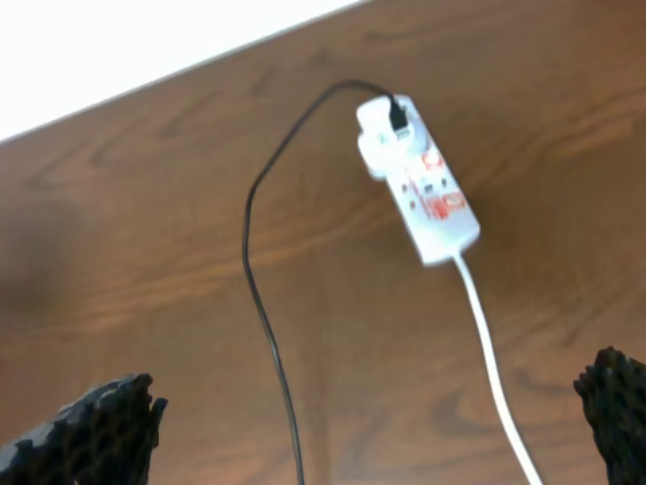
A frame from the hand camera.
- remaining fingertip advance to the white adapter @ 401,154? In centimetres, please. Roughly is fine. Spell it out.
- thirty-seven centimetres
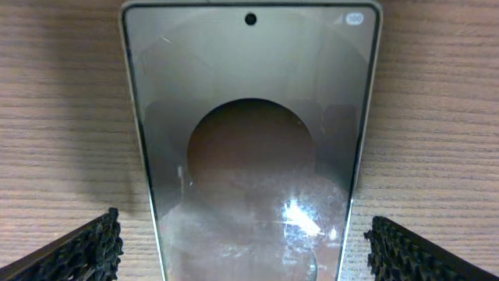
- remaining fingertip advance to the phone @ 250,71? In centimetres, please. Roughly is fine. Spell it out.
- one centimetre
